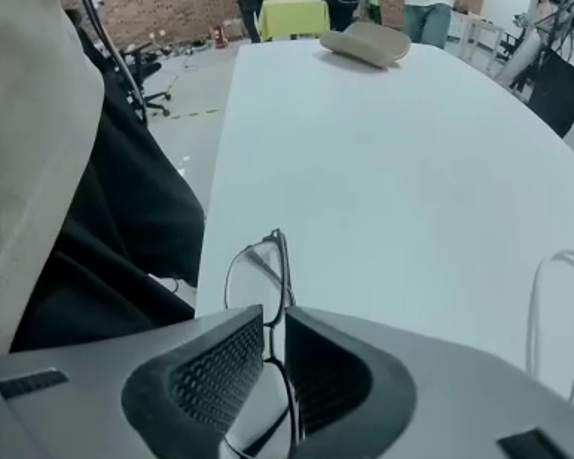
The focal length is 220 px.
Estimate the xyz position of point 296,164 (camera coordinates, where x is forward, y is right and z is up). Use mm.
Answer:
(224, 11, 67)

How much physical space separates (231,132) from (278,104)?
3.48 inches

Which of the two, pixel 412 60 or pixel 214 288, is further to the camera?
pixel 412 60

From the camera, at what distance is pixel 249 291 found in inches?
6.29

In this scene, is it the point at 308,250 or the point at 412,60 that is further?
the point at 412,60

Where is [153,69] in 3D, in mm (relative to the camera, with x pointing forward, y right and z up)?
(1440, -1144, 1363)

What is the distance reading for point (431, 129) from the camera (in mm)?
252

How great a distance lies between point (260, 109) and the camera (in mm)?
283

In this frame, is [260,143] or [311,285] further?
[260,143]

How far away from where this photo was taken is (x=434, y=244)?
0.565 ft

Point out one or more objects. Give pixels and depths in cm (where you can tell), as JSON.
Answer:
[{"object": "glasses", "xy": [260, 277]}, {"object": "case", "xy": [369, 42]}, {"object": "table", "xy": [397, 162], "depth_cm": 22.2}]

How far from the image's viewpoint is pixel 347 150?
0.765 feet

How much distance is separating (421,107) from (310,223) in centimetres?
26.8

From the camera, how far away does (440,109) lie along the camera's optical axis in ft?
0.919

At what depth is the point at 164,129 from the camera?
1.594 m

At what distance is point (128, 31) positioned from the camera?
2860 millimetres

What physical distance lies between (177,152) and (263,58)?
4.190 ft

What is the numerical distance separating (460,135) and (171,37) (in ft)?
17.557
